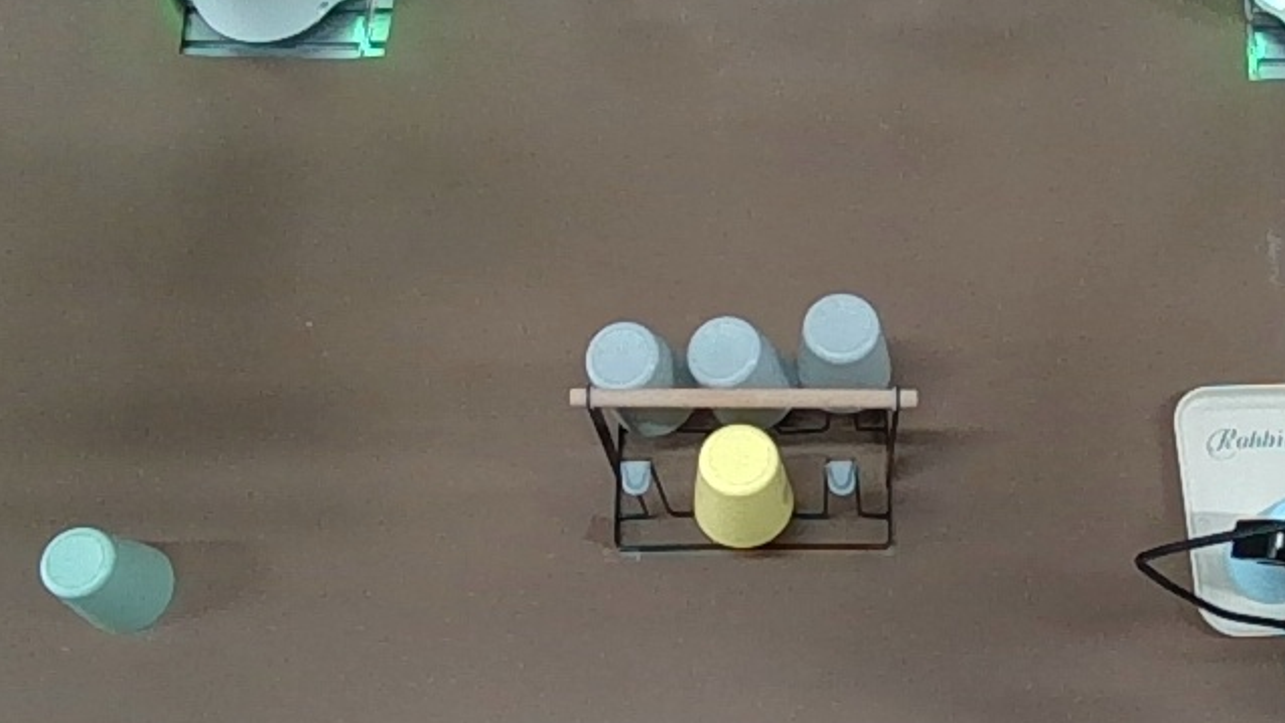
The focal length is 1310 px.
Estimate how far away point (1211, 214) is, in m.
1.207
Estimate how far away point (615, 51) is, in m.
1.263
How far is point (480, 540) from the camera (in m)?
1.110
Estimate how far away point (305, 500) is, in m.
1.122
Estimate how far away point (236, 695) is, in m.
1.065
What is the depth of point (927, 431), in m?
1.142
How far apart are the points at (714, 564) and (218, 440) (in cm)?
44.7
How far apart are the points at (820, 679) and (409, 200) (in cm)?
58.7
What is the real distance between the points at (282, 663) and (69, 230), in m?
0.475
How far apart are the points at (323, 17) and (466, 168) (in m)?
0.228
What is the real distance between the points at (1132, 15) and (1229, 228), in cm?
24.7
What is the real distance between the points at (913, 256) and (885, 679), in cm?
39.1
